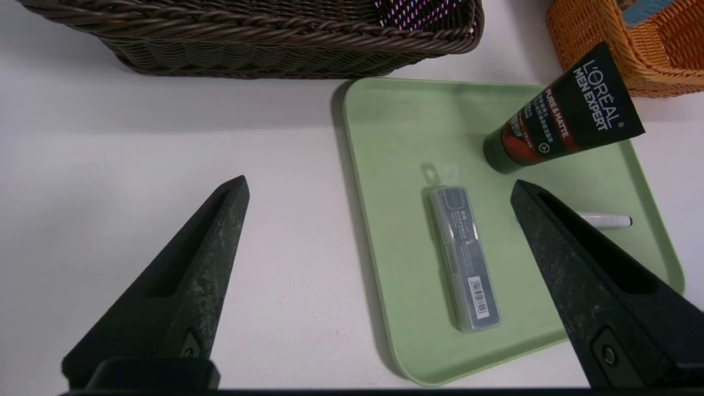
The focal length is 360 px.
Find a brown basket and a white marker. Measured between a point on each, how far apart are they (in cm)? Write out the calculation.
Brown basket: at (245, 39), depth ~ 20.3 cm
White marker: at (605, 219), depth ~ 38.1 cm
Offset in the image plane ~ 35.5 cm
Depth offset = 38.1 - 20.3 = 17.8 cm
Total distance = sqrt(offset in the image plane**2 + depth offset**2) = sqrt(35.5**2 + 17.8**2) = 39.7 cm
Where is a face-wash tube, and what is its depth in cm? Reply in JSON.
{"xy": [580, 117], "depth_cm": 28.2}
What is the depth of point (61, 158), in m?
0.24
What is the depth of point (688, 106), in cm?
54.6
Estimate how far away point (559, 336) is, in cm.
33.2
